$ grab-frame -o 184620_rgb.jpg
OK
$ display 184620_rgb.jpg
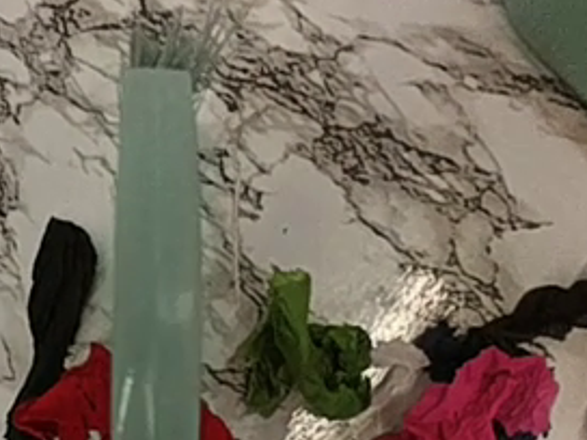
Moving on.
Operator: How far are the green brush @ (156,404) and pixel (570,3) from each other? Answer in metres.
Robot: 0.217
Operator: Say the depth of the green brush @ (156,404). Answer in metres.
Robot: 0.075
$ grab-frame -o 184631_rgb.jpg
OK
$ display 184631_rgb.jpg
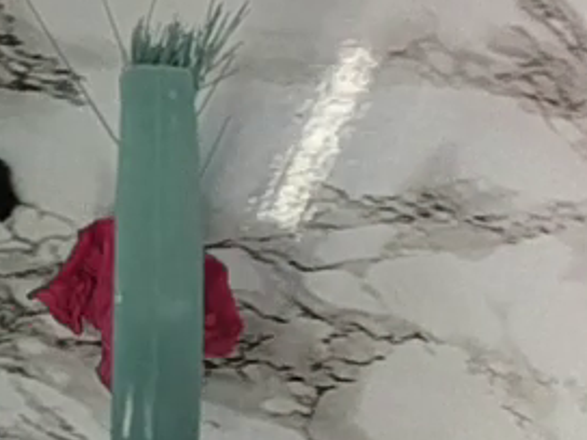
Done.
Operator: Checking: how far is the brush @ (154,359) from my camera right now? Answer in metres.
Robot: 0.075
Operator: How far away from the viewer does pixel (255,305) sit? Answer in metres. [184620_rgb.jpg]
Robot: 0.257
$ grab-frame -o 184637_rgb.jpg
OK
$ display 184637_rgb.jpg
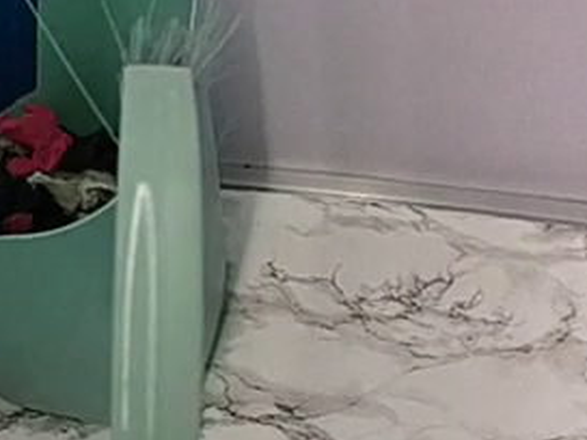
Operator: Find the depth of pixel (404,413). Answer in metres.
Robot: 0.518
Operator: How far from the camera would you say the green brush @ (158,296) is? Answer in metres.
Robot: 0.076
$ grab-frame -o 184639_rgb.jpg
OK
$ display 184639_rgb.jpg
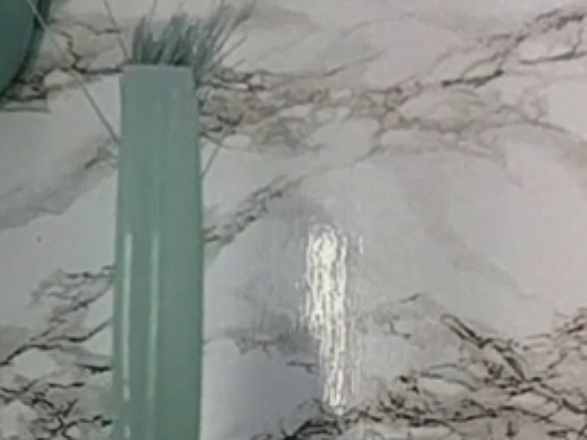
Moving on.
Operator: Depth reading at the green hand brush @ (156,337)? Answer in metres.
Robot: 0.074
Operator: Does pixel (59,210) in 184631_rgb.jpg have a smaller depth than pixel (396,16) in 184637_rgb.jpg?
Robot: Yep
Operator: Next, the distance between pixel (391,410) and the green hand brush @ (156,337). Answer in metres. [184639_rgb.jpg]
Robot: 0.231
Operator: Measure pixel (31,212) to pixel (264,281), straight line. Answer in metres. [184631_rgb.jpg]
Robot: 0.089
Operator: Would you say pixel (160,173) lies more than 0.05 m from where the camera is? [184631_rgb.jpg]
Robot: Yep
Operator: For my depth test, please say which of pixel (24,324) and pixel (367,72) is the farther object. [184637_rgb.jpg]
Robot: pixel (367,72)
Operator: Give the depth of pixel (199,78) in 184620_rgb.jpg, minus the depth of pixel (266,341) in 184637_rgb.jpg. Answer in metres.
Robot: -0.279
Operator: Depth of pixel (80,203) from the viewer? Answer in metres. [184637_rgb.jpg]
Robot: 0.482
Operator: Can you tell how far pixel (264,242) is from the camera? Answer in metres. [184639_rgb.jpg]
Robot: 0.321
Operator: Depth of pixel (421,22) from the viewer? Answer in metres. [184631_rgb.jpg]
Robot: 0.271
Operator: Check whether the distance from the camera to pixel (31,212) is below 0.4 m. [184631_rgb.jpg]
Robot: Yep
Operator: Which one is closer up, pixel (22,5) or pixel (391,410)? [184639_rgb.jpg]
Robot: pixel (391,410)
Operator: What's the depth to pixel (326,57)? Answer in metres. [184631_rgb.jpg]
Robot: 0.269
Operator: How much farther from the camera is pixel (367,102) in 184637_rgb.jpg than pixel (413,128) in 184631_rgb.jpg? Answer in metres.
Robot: 0.319
